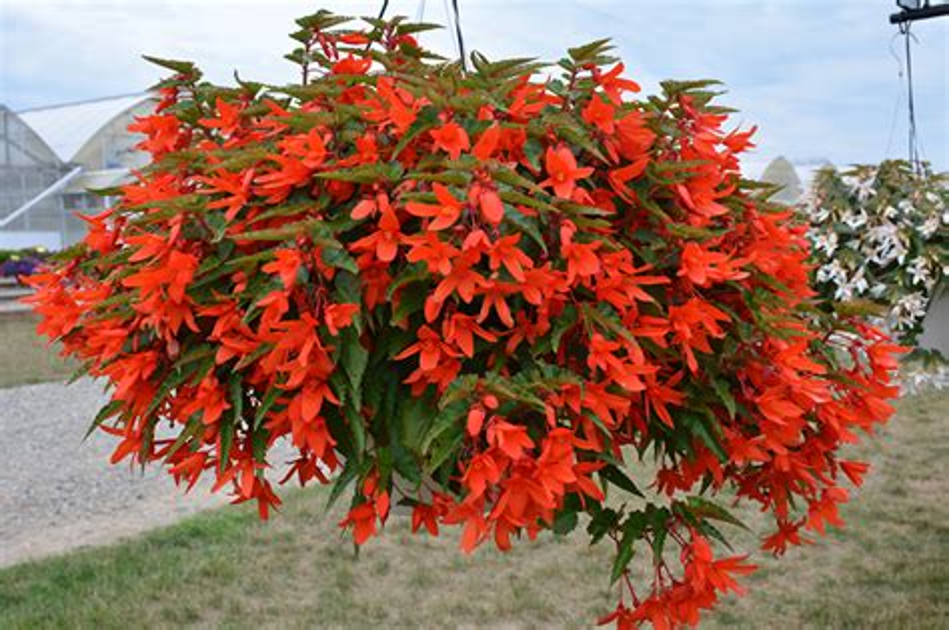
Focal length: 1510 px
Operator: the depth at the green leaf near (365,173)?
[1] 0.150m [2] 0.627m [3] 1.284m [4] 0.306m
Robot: [3] 1.284m
